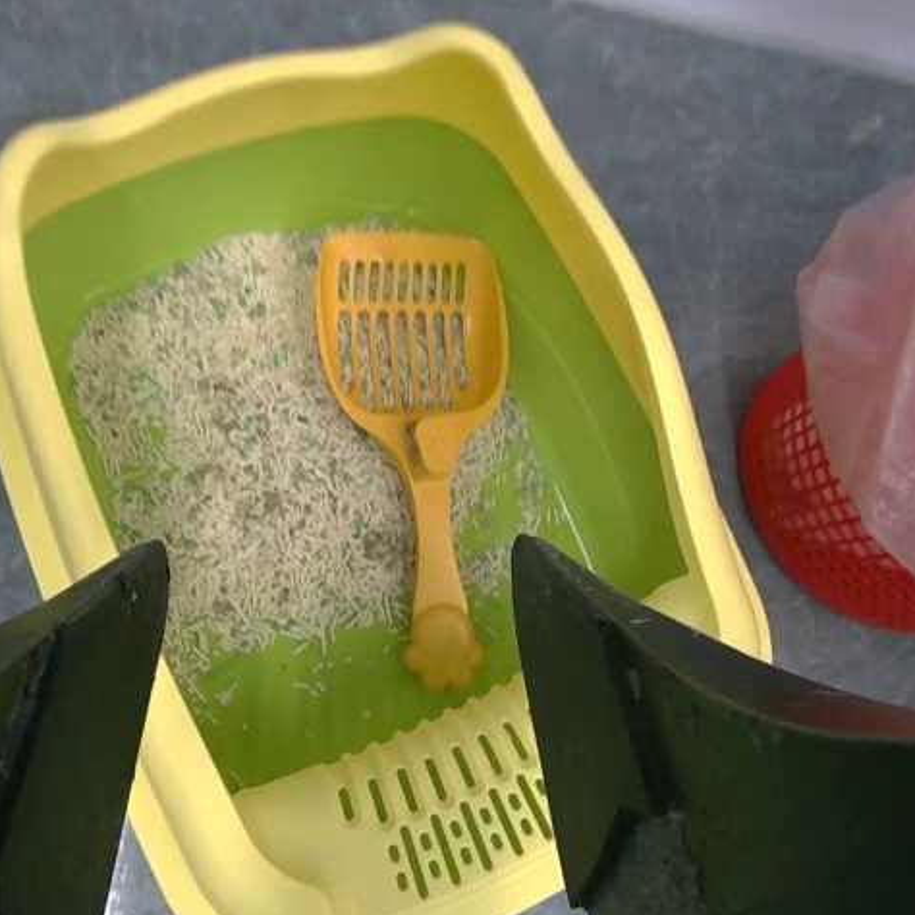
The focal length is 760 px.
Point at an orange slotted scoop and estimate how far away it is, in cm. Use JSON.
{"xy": [410, 304], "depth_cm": 42.8}
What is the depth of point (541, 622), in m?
0.13
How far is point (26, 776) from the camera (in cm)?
8.2
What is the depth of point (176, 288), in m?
0.41
